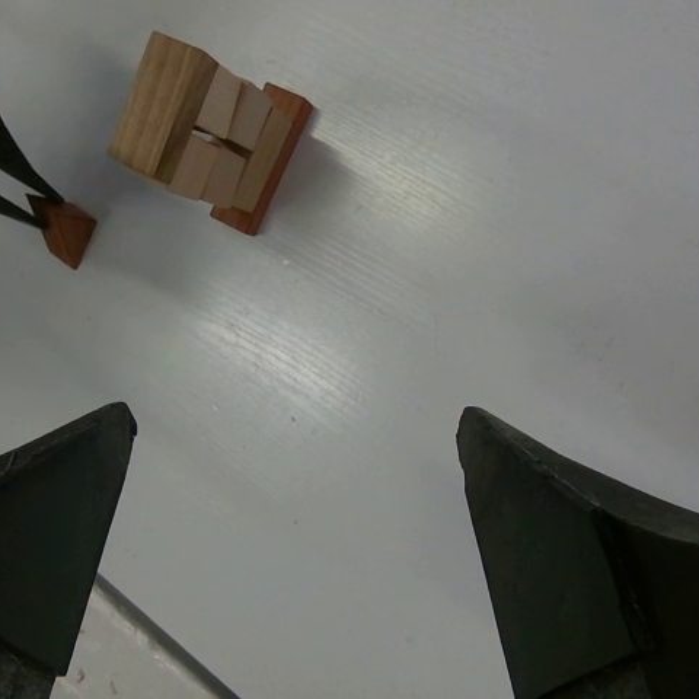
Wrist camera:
Question: Gust hitting the tan block at (176, 72) on its outward-facing side: would it move left or right in the photo?
A) left
B) right
Answer: B

Question: With y measured upward from the image's bottom edge, is the y of the reddish-brown block at (70, 226) greater than the y of the tan block at (176, 72)?
A) yes
B) no
Answer: B

Question: In a depth visualization where nearer surfaces are drawn brighter, which would appear brighter, the reddish-brown block at (70, 226) or the tan block at (176, 72)?
A) the reddish-brown block
B) the tan block
Answer: B

Question: With only the camera's flash as light, would the tan block at (176, 72) receive less flash light than the reddish-brown block at (70, 226)?
A) no
B) yes
Answer: A

Question: If a horizontal line swept up the image from its bottom edge, which would it touch first, the reddish-brown block at (70, 226) or the tan block at (176, 72)?
A) the tan block
B) the reddish-brown block
Answer: B

Question: Which side of the image centre has room free of the tan block at (176, 72), left or right?
A) left
B) right
Answer: B

